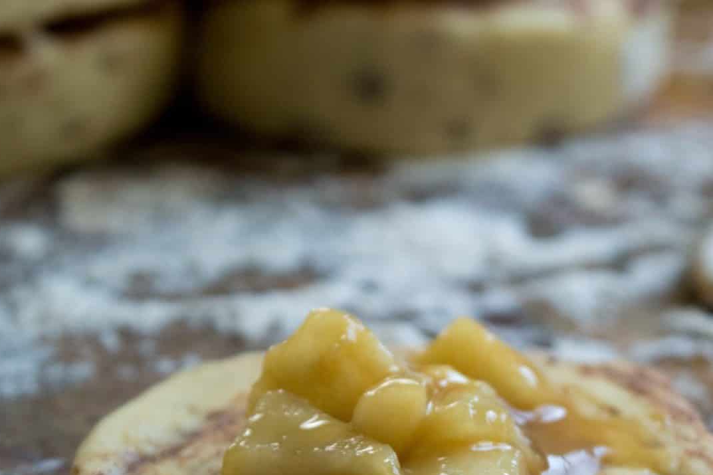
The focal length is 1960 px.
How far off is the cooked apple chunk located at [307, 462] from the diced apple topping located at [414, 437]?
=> Straight-line distance, the diced apple topping located at [414, 437] to the cooked apple chunk located at [307, 462]: 1.6 centimetres.
